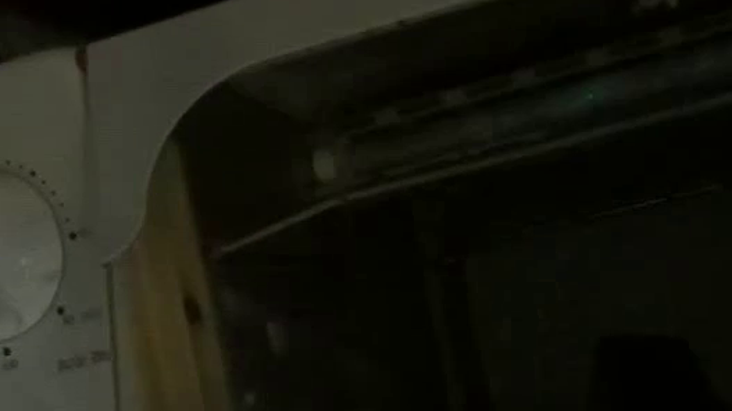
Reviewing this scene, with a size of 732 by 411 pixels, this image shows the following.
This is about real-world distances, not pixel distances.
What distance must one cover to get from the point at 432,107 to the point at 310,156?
4.0cm

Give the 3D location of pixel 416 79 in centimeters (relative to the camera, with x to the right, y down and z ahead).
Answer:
(1.4, -3.4, 27.9)

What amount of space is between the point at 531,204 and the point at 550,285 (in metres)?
0.04

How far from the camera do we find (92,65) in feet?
0.80

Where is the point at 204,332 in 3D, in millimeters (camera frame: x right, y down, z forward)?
(-37, 30, 240)

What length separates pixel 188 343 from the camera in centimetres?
23.5

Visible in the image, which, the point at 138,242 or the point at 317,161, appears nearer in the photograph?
the point at 138,242

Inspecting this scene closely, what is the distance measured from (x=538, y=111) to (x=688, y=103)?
43mm

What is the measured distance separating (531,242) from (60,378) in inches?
9.55

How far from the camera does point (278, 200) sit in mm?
288

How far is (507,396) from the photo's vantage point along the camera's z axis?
43.2 cm

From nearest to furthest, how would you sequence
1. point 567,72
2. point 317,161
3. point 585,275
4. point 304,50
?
point 304,50 → point 567,72 → point 317,161 → point 585,275

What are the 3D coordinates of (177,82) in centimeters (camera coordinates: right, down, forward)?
(-4.2, -2.7, 23.5)

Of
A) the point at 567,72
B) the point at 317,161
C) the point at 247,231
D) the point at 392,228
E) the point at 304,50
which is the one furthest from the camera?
the point at 392,228

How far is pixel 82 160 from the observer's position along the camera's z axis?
239 millimetres

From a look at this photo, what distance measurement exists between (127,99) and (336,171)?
88 millimetres

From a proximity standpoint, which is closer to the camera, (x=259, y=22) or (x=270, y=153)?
(x=259, y=22)

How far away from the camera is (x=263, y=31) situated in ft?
0.75

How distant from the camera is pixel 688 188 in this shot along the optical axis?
41.0 centimetres

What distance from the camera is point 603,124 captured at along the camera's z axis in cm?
29.3

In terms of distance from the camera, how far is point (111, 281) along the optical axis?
23.3 centimetres

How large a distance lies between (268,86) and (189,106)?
0.04 meters

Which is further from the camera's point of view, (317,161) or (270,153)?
(317,161)
